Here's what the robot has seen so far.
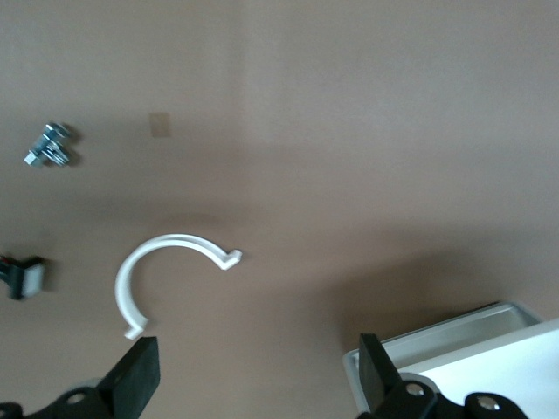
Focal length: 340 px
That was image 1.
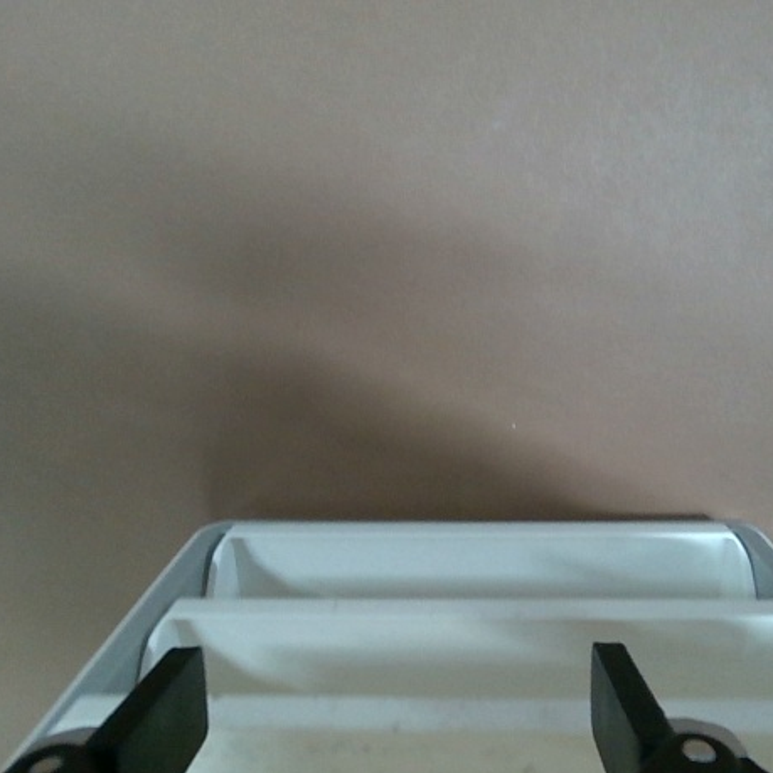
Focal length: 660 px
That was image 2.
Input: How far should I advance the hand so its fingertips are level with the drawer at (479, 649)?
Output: In the gripper's forward direction, the gap from the tips to the drawer at (479, 649) measures 8.5 cm.
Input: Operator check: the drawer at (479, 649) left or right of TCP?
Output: Relative to the gripper, the drawer at (479, 649) is on the right.
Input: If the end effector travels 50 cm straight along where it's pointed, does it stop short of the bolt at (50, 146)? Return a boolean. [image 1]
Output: false
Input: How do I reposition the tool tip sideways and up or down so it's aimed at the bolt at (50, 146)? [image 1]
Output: Getting the TCP in line with the bolt at (50, 146) takes 26.5 cm to the left and 12.1 cm up.
